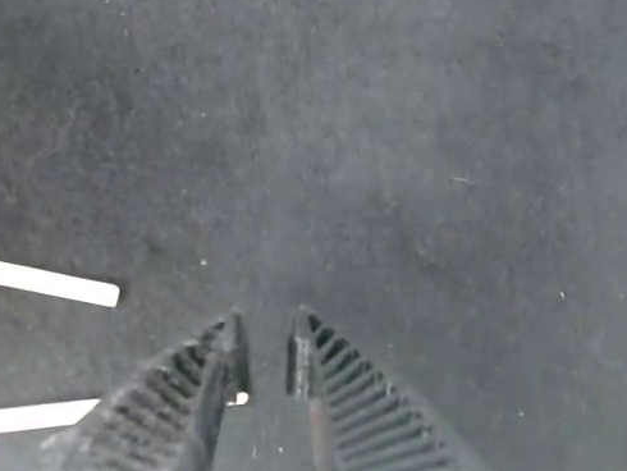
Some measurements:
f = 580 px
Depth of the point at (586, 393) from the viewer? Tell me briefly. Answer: Approximately 19.7 centimetres.
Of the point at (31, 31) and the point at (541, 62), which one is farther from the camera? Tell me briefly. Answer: The point at (541, 62) is further away.
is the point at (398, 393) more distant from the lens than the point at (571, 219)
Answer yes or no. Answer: no
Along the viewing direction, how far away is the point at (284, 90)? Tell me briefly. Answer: Approximately 18.1 centimetres.
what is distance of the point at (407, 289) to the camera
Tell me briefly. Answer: Roughly 18.4 centimetres.
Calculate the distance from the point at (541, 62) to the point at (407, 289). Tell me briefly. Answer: roughly 8.7 centimetres
